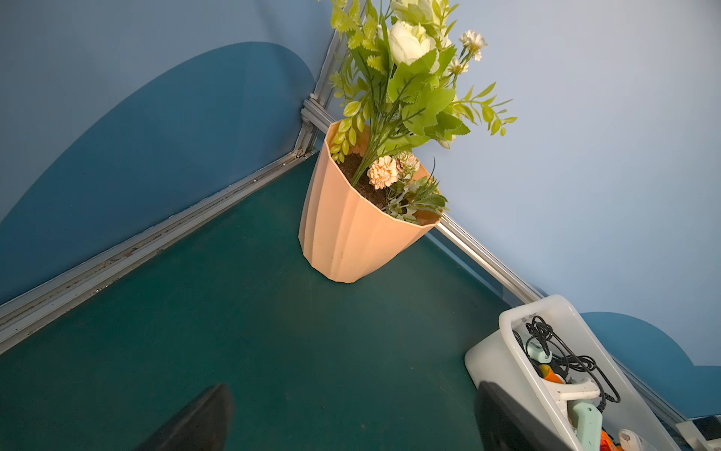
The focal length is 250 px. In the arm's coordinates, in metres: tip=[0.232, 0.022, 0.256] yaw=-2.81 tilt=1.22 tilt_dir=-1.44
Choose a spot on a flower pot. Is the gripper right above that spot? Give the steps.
Flower pot: pixel (351, 238)
Going straight down, the gripper lands at: (243, 440)
Offset right in the picture ≈ 0.062 m
Offset up in the picture ≈ 0.190 m
Picture right, in the arm's axes = (cos(yaw), sin(yaw)) = (cos(-2.81), sin(-2.81)) = (-0.946, -0.326)
Picture up, in the arm's axes = (-sin(yaw), cos(yaw)) = (0.326, -0.946)
Move = offset right × picture right + offset up × picture up = 0.062 × (-0.946, -0.326) + 0.190 × (0.326, -0.946) = (0.003, -0.200) m
New position = tip + move = (0.232, 0.022) + (0.003, -0.200) = (0.235, -0.178) m
Length of the move = √(0.003² + (-0.200)²) = 0.200 m
Lined up (within 0.02 m)? 0.200 ≥ 0.02, so no
